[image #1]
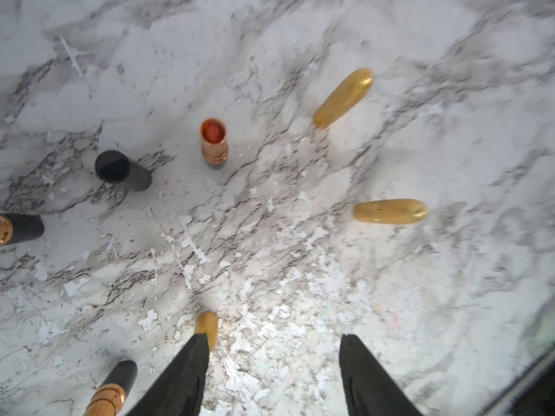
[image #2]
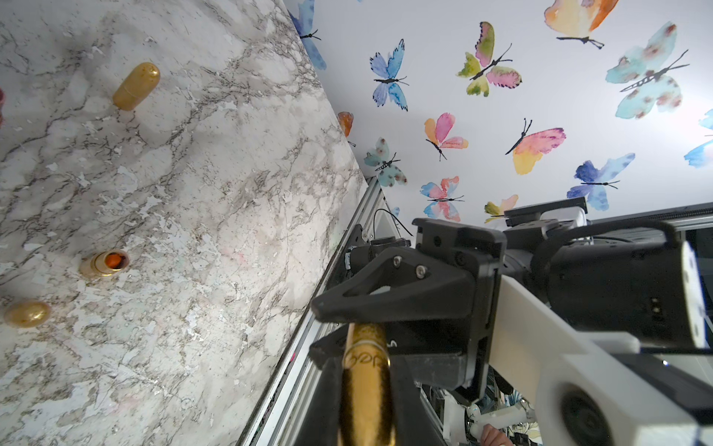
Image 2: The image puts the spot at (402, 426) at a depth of 6.0 cm.
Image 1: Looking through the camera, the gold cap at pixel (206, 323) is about 18.3 cm away.
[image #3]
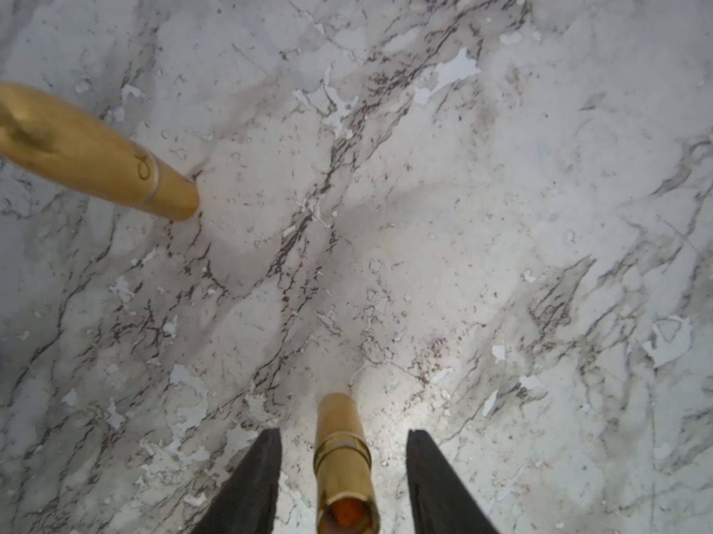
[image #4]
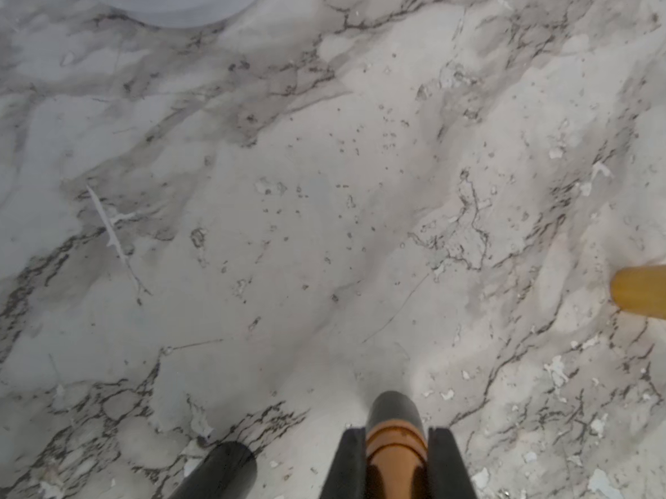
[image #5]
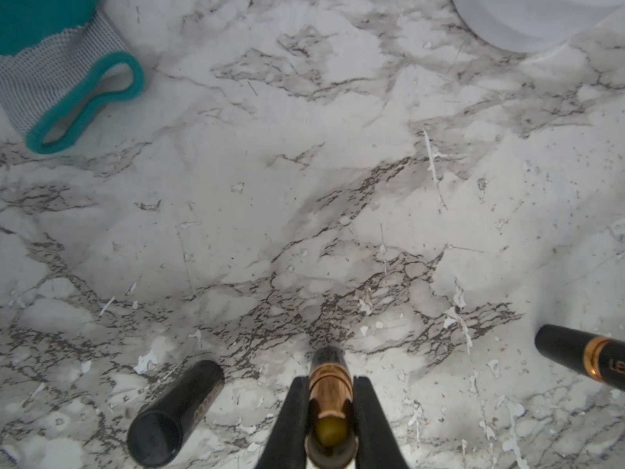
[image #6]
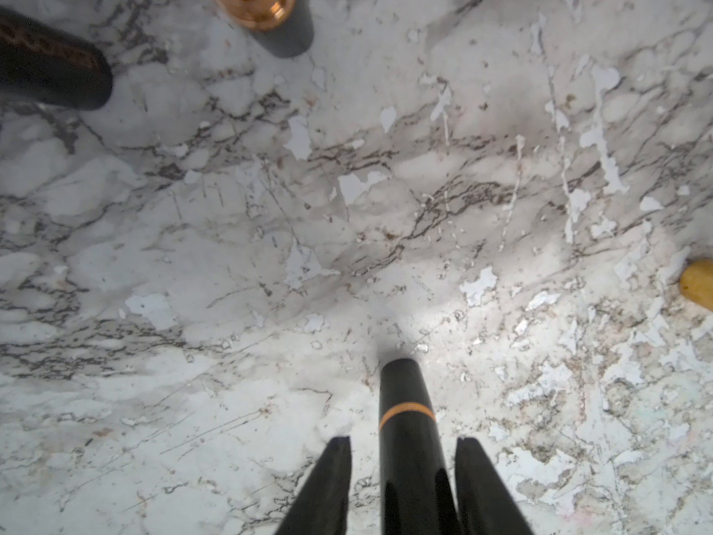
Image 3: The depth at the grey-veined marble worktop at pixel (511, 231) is 14.0 cm.
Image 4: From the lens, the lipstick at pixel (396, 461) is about 8.5 cm away.
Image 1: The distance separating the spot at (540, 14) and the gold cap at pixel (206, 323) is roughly 50.1 cm.
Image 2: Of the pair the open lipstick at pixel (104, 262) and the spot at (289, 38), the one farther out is the spot at (289, 38).
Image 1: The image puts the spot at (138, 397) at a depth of 18.3 cm.
